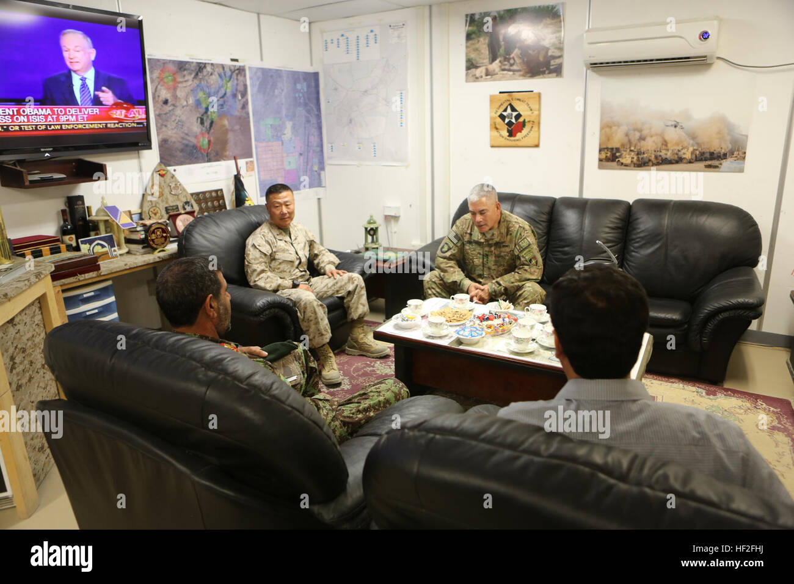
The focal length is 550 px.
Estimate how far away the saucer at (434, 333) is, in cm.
270.0
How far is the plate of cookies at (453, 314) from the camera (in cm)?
285.2
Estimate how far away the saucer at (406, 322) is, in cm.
282.0
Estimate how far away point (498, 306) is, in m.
2.980
